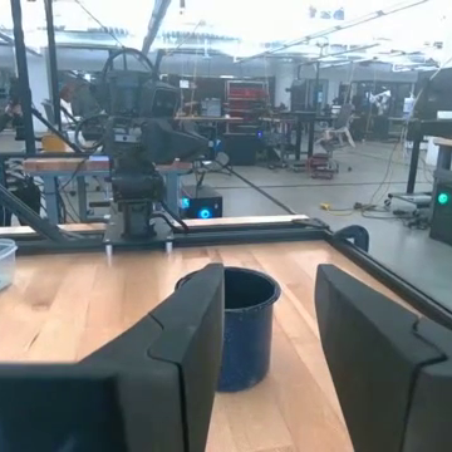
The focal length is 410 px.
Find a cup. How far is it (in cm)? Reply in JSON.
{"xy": [251, 333], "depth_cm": 36.5}
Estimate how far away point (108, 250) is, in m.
0.733
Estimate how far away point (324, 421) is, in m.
0.348
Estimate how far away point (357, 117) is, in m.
5.235
